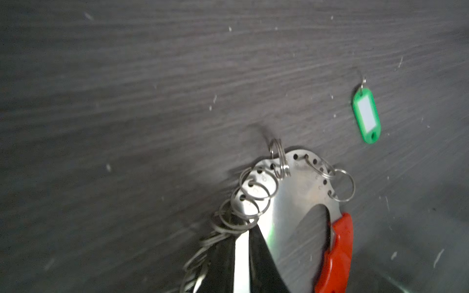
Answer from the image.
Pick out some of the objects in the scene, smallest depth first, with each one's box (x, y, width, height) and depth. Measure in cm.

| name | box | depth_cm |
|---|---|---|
| metal key ring holder | [183, 248, 26, 24] | 9.4 |
| metal key ring holder | [199, 231, 31, 15] | 9.5 |
| metal key ring holder | [229, 188, 42, 33] | 10.1 |
| metal key ring holder | [238, 166, 41, 34] | 10.4 |
| metal key ring holder | [269, 139, 22, 40] | 11.4 |
| green key tag | [352, 84, 29, 60] | 14.4 |

